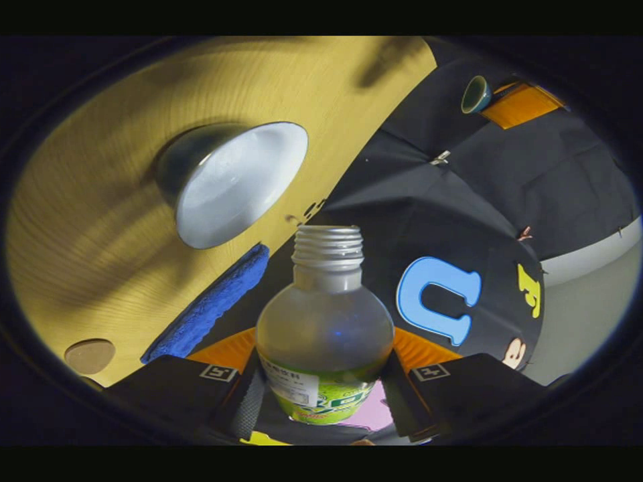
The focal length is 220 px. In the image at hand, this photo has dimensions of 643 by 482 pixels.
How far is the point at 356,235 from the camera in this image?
9.5cm

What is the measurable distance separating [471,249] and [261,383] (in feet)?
2.66

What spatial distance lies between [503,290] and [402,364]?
2.757ft

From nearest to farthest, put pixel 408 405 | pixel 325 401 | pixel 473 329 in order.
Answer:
pixel 408 405
pixel 325 401
pixel 473 329

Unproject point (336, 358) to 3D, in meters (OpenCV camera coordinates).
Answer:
(0.007, 0.054, 0.079)

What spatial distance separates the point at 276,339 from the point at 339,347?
28 millimetres

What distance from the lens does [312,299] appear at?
9.0 centimetres

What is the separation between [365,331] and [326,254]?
41 millimetres

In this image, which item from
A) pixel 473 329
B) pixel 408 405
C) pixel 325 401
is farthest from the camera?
pixel 473 329

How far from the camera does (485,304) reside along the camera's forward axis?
0.58 meters

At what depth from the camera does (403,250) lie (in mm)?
674

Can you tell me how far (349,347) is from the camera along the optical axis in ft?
0.27

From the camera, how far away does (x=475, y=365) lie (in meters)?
0.06

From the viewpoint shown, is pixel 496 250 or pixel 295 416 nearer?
pixel 295 416

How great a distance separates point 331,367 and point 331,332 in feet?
0.06

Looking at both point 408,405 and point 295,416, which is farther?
point 295,416

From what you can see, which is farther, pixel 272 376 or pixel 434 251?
pixel 434 251

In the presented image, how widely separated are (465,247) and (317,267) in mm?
773

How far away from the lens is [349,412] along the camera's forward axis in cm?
9.5

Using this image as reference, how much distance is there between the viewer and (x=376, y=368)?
0.09 meters

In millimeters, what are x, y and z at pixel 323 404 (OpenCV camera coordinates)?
(2, 95, 83)

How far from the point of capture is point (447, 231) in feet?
2.27

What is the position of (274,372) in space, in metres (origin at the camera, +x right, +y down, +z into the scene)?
(-0.022, 0.070, 0.085)
